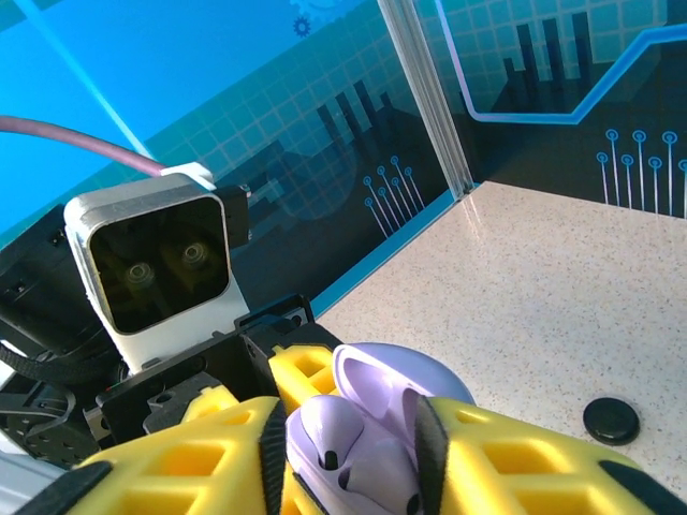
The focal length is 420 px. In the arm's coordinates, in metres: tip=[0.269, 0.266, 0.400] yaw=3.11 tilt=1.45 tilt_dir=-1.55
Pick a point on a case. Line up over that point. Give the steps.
Case: at (382, 378)
Where the gripper would land: (366, 437)
Error right in the picture ≈ 0.005 m
Error up in the picture ≈ 0.017 m
Picture right, in the arm's axes = (cos(yaw), sin(yaw)) = (cos(3.11), sin(3.11)) = (-1.000, 0.032)
Picture up, in the arm's axes = (-sin(yaw), cos(yaw)) = (-0.032, -1.000)
Move = error right * picture right + error up * picture up = 0.005 * (-1.000, 0.032) + 0.017 * (-0.032, -1.000) = (-0.006, -0.017) m
New position = tip + move = (0.269, 0.266) + (-0.006, -0.017) = (0.263, 0.249) m
Distance to move = sqrt((-0.006)^2 + (-0.017)^2) = 0.018 m
Already lined up (within 0.02 m)? 0.018 < 0.02, so yes
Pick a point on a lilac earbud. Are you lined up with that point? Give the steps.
Lilac earbud: at (333, 424)
Where the gripper would land: (366, 437)
Error right in the picture ≈ -0.006 m
Error up in the picture ≈ 0.004 m
Picture right, in the arm's axes = (cos(yaw), sin(yaw)) = (cos(3.11), sin(3.11)) = (-1.000, 0.032)
Picture up, in the arm's axes = (-sin(yaw), cos(yaw)) = (-0.032, -1.000)
Move = error right * picture right + error up * picture up = -0.006 * (-1.000, 0.032) + 0.004 * (-0.032, -1.000) = (0.006, -0.004) m
New position = tip + move = (0.269, 0.266) + (0.006, -0.004) = (0.275, 0.262) m
Distance to move = sqrt(0.006^2 + (-0.004)^2) = 0.007 m
Lined up (within 0.02 m)? 0.007 < 0.02, so yes
